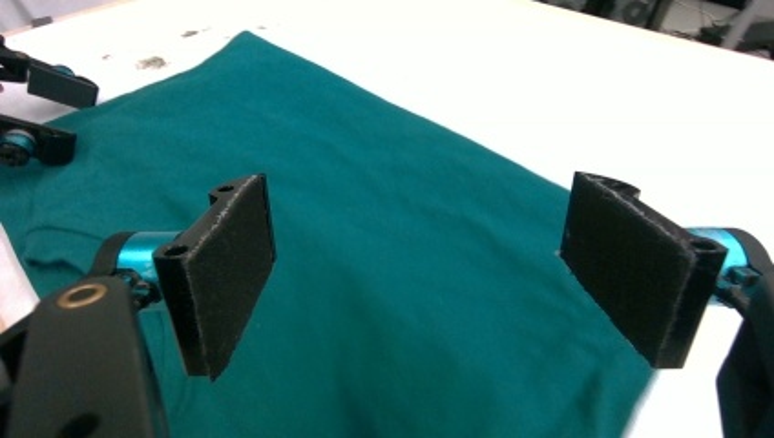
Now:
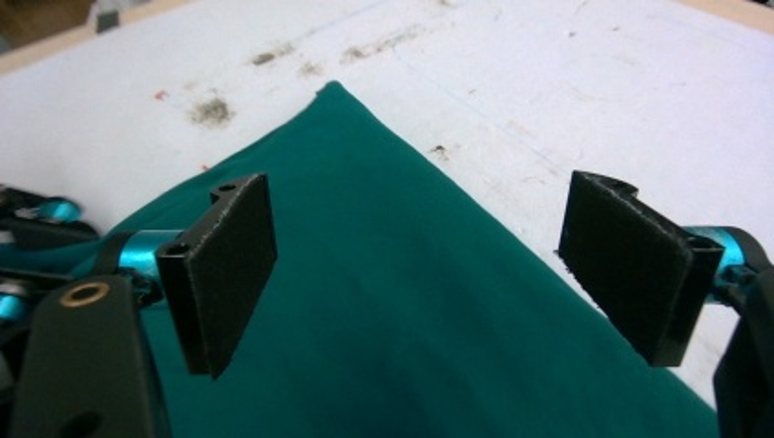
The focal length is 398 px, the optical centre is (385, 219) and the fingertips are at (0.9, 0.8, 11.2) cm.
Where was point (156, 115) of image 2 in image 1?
[107, 68]
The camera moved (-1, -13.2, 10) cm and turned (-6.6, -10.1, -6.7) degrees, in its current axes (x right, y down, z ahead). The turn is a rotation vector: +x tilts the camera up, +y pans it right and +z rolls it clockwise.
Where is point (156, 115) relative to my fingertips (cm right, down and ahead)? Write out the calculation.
Match in image 1: (107, 68)
Lens distortion: small
Corrected for the turn = (107, 68) rotated by (6.6, 10.1, 6.7) degrees = (210, 4)
Shift in y = 4 - 115 = -111 px
Pixels from centre = 4 - 219 = -215 px
Depth = (focal length · move down - pixels from centre · move ahead) / shift = (398 · (-13.2) - (-215) · 10) / (-111) = (-5253.6 - (-2150)) / (-111) = -3103.6 / (-111) = 28.0 cm
Right of the camera ≈ -16.4 cm
Down from the camera ≈ -7.4 cm
From the fingertips = (right, down, depth) - fingertips = (-16.4, -7.4, 28.0) - (0.9, 0.8, 11.2) = (-17.3, -8.2, 16.8) cm
Would the fingertips close on that exact spot? no
